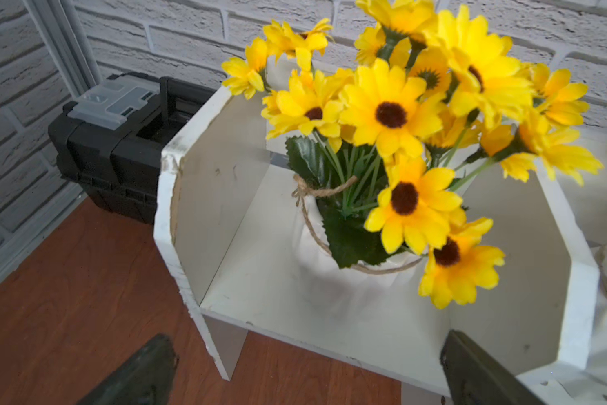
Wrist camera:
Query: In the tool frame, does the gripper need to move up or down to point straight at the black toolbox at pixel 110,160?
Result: down
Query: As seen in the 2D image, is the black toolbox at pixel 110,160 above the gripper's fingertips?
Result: yes
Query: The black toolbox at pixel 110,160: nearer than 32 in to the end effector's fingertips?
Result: yes
